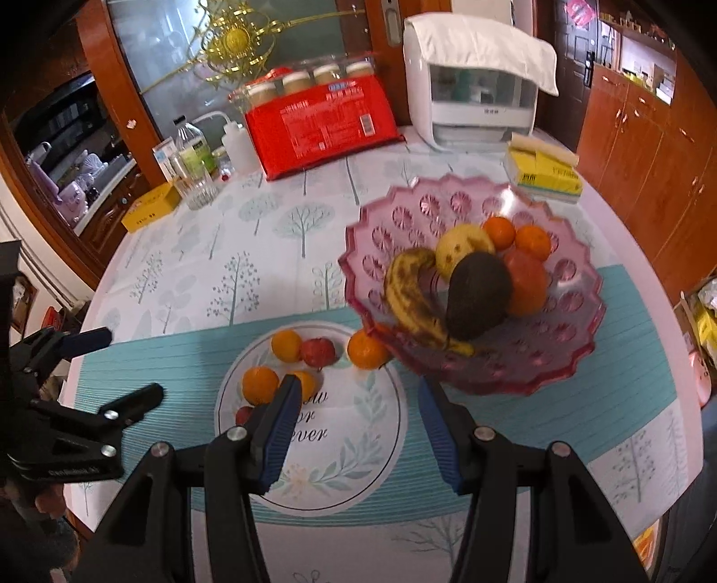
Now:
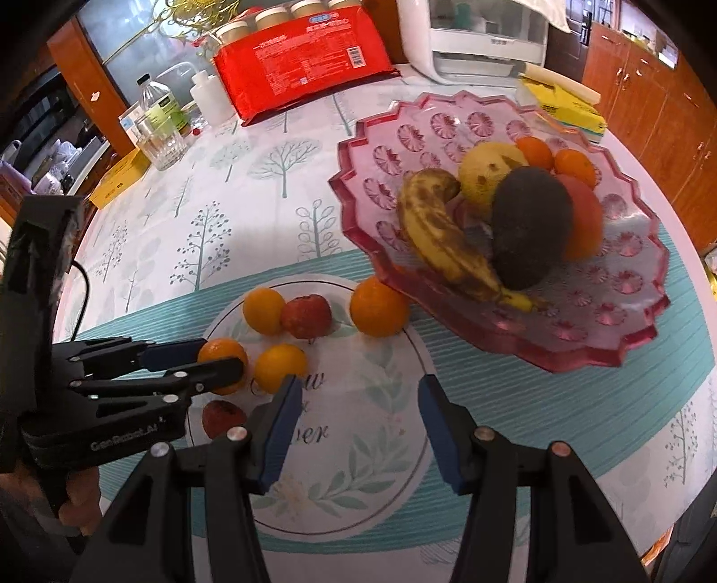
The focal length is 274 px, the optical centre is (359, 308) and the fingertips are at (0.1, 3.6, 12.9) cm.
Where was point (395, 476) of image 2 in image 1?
[372, 467]
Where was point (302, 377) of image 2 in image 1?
[311, 394]
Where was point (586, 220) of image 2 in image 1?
[530, 287]
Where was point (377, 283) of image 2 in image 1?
[365, 334]
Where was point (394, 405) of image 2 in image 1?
[374, 417]
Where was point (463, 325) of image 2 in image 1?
[417, 366]
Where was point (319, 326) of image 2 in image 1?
[325, 359]
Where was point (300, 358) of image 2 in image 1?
[310, 380]
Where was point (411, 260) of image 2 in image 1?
[389, 320]
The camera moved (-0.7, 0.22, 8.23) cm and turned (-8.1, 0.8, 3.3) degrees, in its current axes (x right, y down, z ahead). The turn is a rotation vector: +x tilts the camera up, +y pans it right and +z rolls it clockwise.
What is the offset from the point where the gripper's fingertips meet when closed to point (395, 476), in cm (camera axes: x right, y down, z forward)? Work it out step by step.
Match in image 1: (372, 467)
Lens distortion: large, but it has little effect on this depth
Corrected for the turn = (372, 467) rotated by (8.1, -0.8, -3.3) degrees = (375, 418)
Parallax in y = 418 - 476 = -58 px
Pixels from centre = 418 - 308 = 110 px
Depth = (focal length * move down - pixels from centre * move ahead) / parallax = (274 * 0.22 - 110 * 8.23) / (-58) = (60.28 - 905.3) / (-58) = -845.02 / (-58) = 14.6 cm
Right of the camera ~ 2.2 cm
Down from the camera ~ 10.4 cm
Offset = (right, down, depth) - fingertips = (2.2, 10.4, 14.6) - (0.1, 3.6, 12.9) = (2.1, 6.8, 1.7) cm
Between the fingers? no
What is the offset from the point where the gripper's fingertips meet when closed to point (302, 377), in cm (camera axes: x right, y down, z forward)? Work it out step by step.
Match in image 1: (311, 394)
Lens distortion: too large to triangulate
Depth ~ 17.4 cm
Right of the camera ~ -3.7 cm
Down from the camera ~ 4.6 cm
Offset = (right, down, depth) - fingertips = (-3.7, 4.6, 17.4) - (0.1, 3.6, 12.9) = (-3.8, 1.0, 4.5) cm
Between the fingers? no
